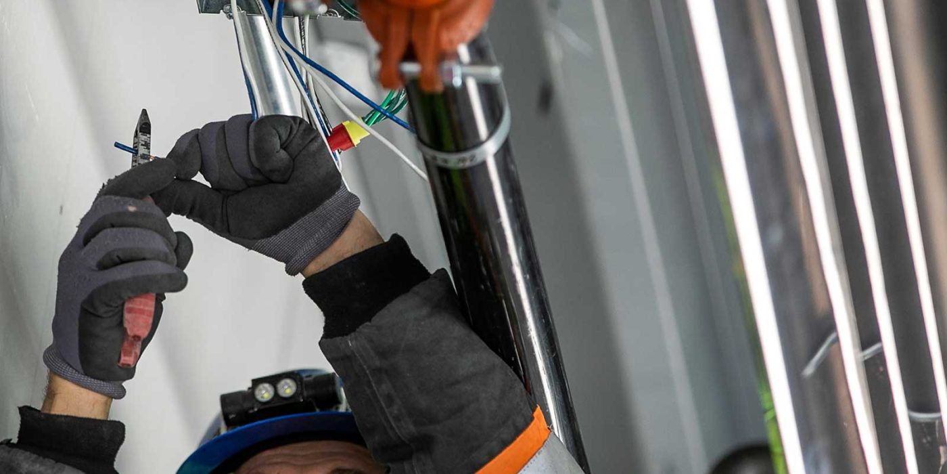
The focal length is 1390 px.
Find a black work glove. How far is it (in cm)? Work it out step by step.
Pixel: (115, 277)
Edge pixels: (77, 384), (156, 160)
Apparent span = √((156 − 77)² + (384 − 160)²) = 238 px
Actual span ≈ 17.2 cm
Depth = focal length × actual span ÷ apparent span = 1390 × 17.2 ÷ 238 = 100.5 cm
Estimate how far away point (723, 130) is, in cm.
82.4
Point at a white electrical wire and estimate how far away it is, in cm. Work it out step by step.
Pixel: (366, 126)
Edge pixels: (310, 74), (427, 179)
Apparent span = √((427 − 310)² + (179 − 74)²) = 157 px
Actual span ≈ 12.2 cm
Depth = focal length × actual span ÷ apparent span = 1390 × 12.2 ÷ 157 = 108.0 cm
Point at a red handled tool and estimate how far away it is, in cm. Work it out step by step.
Pixel: (147, 300)
Edge pixels: (134, 365), (143, 109)
Apparent span = √((143 − 134)² + (365 − 109)²) = 256 px
Actual span ≈ 18.5 cm
Depth = focal length × actual span ÷ apparent span = 1390 × 18.5 ÷ 256 = 100.4 cm
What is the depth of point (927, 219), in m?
0.989
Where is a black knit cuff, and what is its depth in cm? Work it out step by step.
Pixel: (364, 286)
Edge pixels: (322, 310), (413, 256)
Apparent span = √((413 − 322)² + (310 − 256)²) = 106 px
Actual span ≈ 8.5 cm
Depth = focal length × actual span ÷ apparent span = 1390 × 8.5 ÷ 106 = 111.5 cm
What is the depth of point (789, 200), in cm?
84.2
